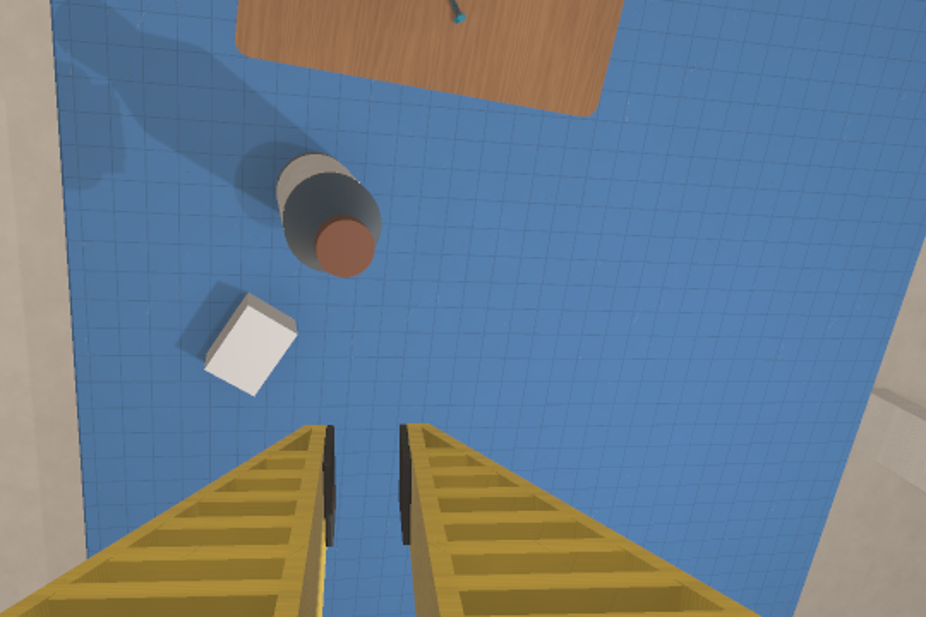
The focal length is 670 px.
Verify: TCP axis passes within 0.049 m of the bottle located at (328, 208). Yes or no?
yes
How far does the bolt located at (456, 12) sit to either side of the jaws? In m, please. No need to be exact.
0.07 m to the right to line up with the bolt located at (456, 12).
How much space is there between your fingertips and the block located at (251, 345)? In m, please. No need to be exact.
About 0.38 m from the block located at (251, 345).
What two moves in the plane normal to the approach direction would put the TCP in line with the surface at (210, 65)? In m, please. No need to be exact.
Move the gripper 0.11 m to the left and 0.08 m up.
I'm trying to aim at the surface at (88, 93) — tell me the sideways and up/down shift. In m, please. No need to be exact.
That's 0.19 m to the left and 0.06 m up.
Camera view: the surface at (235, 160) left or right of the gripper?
left
